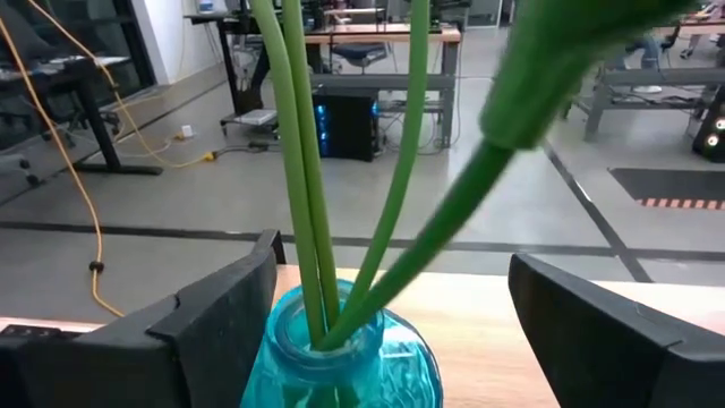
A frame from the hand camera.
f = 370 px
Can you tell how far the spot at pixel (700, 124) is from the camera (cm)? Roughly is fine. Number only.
280
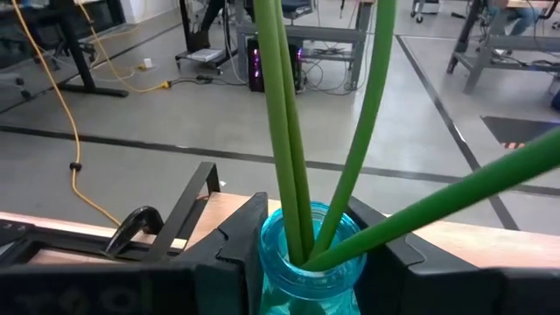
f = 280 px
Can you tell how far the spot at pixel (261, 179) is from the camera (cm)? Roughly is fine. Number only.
182
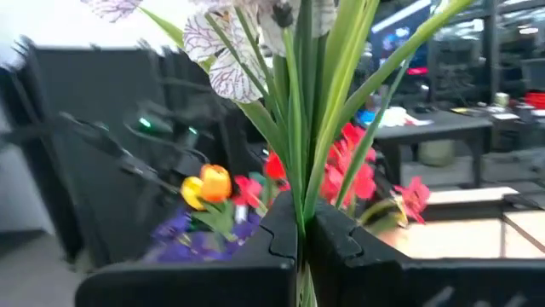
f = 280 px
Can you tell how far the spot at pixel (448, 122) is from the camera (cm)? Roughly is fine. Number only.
121
